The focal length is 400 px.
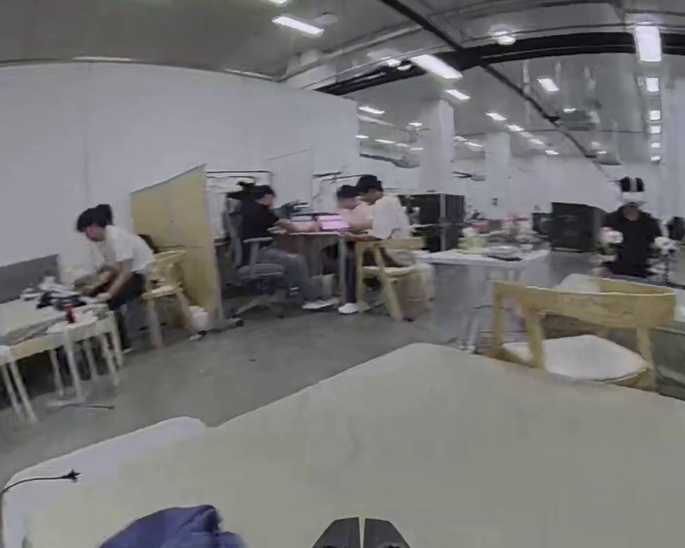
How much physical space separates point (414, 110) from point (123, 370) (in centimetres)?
741.9

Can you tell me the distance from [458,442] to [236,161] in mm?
5237

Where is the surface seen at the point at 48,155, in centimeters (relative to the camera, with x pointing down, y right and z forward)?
(-146.5, -321.9, 356.5)

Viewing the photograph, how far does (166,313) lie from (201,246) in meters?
0.735

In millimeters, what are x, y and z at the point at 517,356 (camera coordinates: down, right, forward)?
(248, 558, 1162)

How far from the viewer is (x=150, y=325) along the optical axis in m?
2.887

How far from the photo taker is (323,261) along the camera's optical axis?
4.340 m

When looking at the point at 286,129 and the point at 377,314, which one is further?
the point at 286,129

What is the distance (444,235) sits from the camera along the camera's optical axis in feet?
22.234

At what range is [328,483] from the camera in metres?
0.558

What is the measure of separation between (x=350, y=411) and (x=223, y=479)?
31.1 centimetres

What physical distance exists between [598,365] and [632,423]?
457 mm

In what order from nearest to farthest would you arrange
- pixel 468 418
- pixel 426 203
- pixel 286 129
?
pixel 468 418 → pixel 286 129 → pixel 426 203

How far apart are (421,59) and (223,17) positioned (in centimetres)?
308.2

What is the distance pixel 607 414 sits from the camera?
68.7 cm

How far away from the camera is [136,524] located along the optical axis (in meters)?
0.341

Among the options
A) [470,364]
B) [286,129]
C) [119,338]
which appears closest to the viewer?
[470,364]

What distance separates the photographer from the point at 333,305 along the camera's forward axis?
3.800 meters

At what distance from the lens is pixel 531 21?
17.354 feet

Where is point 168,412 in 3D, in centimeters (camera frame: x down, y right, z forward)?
(68.7, -93.1, 187.3)

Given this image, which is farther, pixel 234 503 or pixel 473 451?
pixel 473 451

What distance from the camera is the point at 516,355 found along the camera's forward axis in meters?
1.173

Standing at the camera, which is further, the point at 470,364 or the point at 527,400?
the point at 470,364
